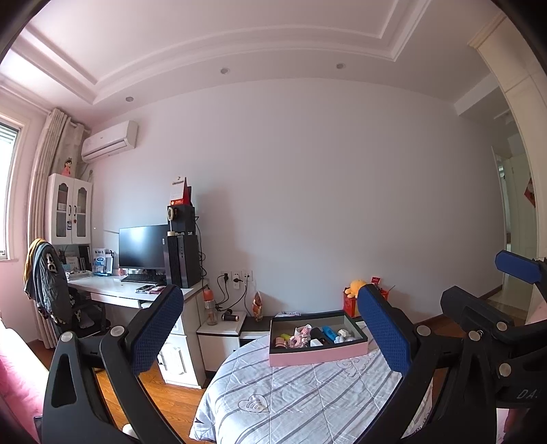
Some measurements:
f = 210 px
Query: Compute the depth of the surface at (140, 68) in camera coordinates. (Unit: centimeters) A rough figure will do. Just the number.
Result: 132
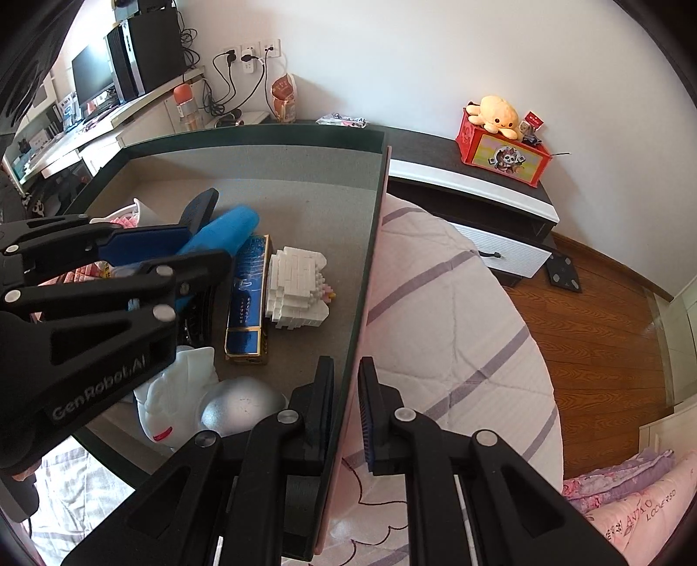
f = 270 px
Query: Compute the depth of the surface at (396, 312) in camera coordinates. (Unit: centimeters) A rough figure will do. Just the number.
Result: 15
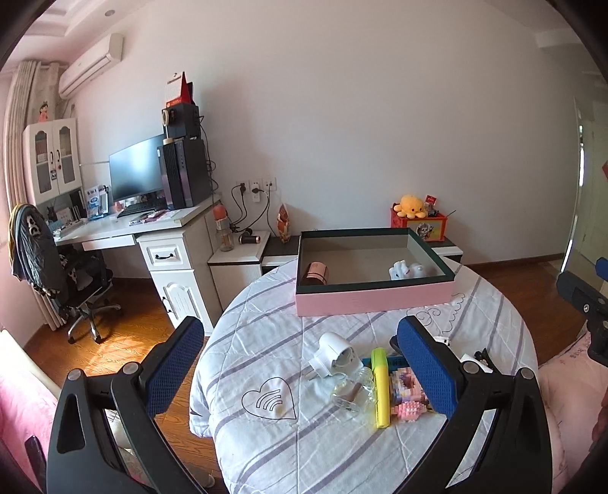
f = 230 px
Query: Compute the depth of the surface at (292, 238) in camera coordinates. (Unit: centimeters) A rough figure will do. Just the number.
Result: 149
